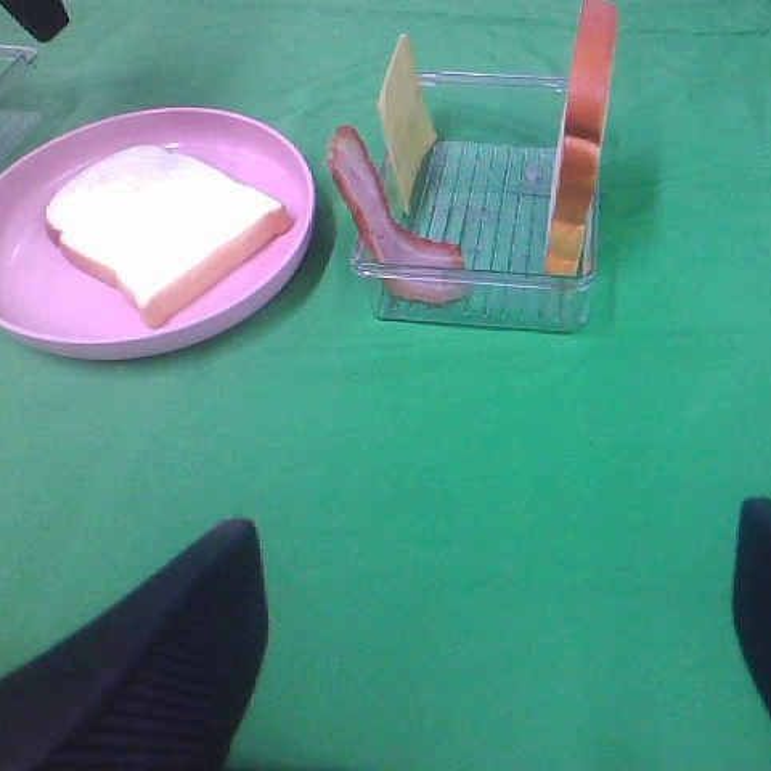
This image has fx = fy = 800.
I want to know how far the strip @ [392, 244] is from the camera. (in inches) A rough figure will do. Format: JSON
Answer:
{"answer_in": 18}
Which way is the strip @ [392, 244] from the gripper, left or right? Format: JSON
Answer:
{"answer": "left"}
